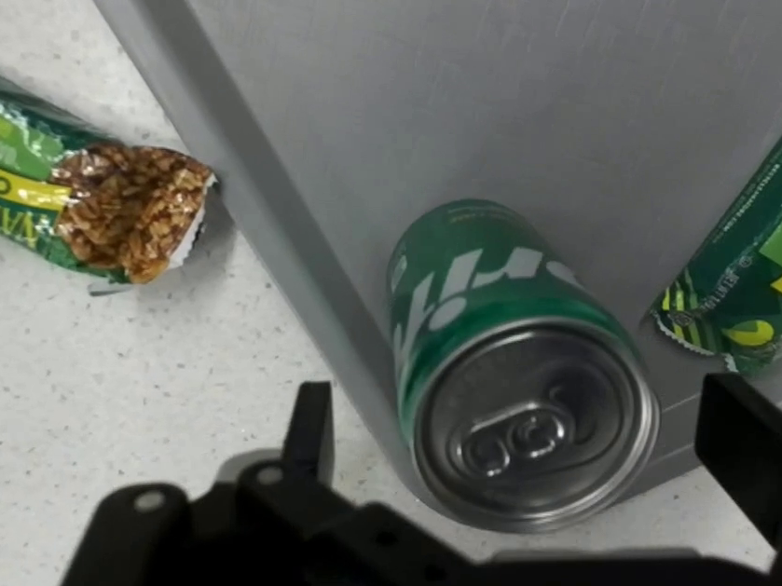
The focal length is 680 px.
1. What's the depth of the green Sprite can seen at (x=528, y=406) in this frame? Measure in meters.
The green Sprite can seen at (x=528, y=406) has a depth from the camera of 0.144 m.
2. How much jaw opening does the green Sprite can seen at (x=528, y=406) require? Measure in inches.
The span of the green Sprite can seen at (x=528, y=406) from edge to edge is 2.0 in.
